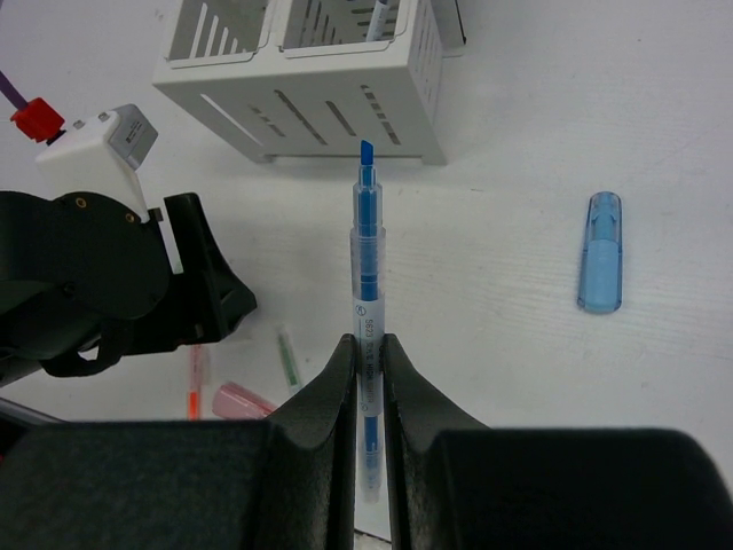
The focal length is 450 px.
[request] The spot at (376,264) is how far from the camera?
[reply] 12.7 centimeters
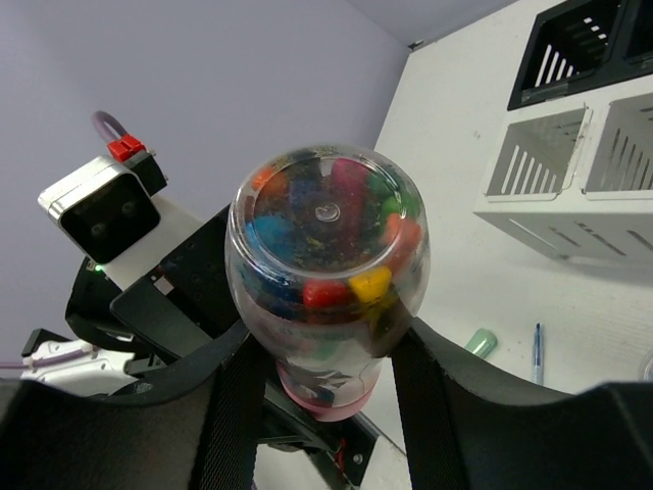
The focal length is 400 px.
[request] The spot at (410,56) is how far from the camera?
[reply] 88.0 centimeters
